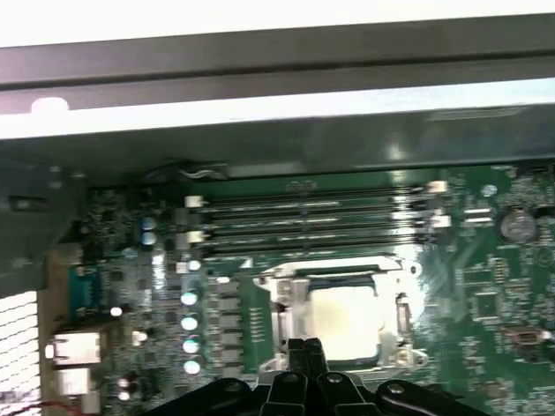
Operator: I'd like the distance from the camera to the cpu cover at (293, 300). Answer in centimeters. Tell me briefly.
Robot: From the lens, the cpu cover at (293, 300) is about 20.9cm away.
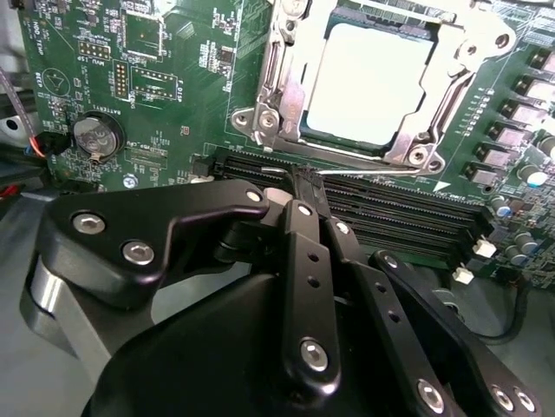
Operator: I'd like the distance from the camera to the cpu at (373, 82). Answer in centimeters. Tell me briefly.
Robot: From the lens, the cpu at (373, 82) is about 13.6cm away.
